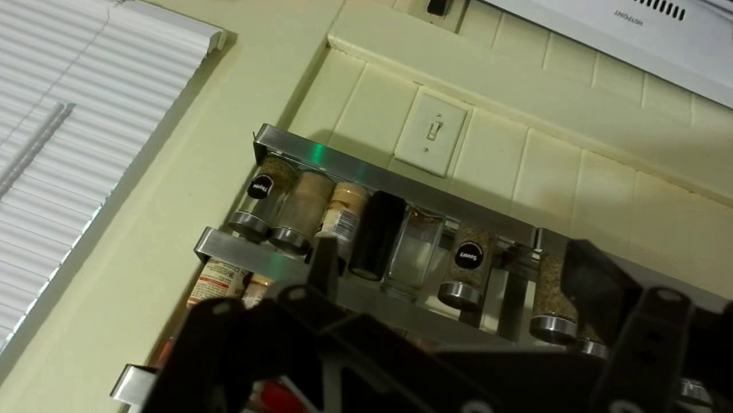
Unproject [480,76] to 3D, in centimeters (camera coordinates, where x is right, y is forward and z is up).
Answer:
(15.8, 60.4, 18.8)

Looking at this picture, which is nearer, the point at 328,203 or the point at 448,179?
the point at 328,203

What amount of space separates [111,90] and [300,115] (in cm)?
22.8

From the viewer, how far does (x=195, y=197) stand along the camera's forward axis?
1.557 feet

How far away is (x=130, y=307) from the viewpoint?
41.8 centimetres

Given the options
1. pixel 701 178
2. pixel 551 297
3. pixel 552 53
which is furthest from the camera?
pixel 552 53

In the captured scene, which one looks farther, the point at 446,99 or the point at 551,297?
the point at 446,99

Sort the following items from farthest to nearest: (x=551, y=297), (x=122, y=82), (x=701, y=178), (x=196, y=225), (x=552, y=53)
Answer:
(x=552, y=53) > (x=701, y=178) > (x=122, y=82) > (x=196, y=225) > (x=551, y=297)

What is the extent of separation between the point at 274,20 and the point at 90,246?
377mm

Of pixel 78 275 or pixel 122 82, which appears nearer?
pixel 78 275

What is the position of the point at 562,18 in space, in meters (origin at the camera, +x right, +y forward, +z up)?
(0.290, 0.634, 0.285)

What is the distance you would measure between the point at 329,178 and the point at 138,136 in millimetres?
230

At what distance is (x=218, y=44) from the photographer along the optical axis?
55.1cm

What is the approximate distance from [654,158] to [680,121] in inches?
3.50

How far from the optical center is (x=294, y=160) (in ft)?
1.531

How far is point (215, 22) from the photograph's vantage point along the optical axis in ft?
1.903

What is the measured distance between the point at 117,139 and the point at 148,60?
0.115 m

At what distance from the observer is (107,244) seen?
0.447 m

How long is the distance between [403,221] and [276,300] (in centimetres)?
35.6

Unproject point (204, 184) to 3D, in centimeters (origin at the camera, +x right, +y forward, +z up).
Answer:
(-18.9, 48.2, 2.6)

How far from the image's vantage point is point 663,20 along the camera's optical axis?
0.623m

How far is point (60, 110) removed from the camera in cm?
49.3

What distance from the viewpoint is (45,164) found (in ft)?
1.524
